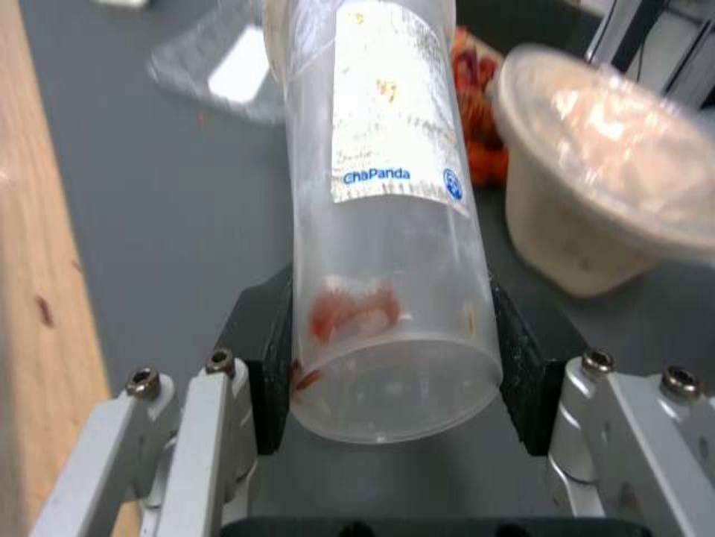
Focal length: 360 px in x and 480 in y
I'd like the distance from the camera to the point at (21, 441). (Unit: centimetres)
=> 12.2cm
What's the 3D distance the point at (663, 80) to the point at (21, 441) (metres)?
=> 1.842m
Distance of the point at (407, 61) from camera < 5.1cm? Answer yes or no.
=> no
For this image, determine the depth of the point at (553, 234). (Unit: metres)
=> 0.201m
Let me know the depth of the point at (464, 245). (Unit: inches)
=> 3.9in
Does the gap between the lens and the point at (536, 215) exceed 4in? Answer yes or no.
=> yes
